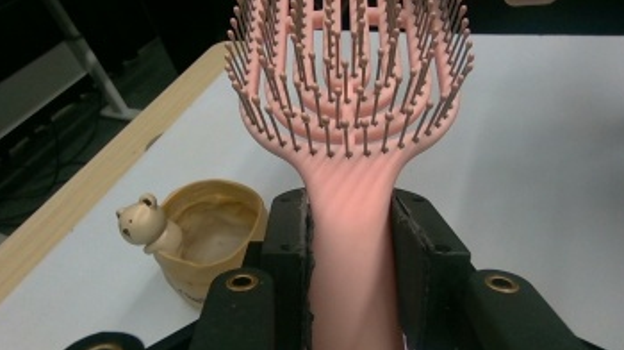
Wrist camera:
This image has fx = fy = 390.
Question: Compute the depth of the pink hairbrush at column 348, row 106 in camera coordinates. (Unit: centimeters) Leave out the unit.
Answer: 9.4

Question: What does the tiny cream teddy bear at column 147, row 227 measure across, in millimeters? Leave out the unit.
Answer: 23

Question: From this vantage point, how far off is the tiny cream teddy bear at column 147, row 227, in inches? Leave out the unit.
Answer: 8.7

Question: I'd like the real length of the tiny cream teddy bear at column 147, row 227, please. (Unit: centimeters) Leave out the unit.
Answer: 3.5

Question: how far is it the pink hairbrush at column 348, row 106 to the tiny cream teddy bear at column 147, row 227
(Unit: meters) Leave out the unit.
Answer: 0.170

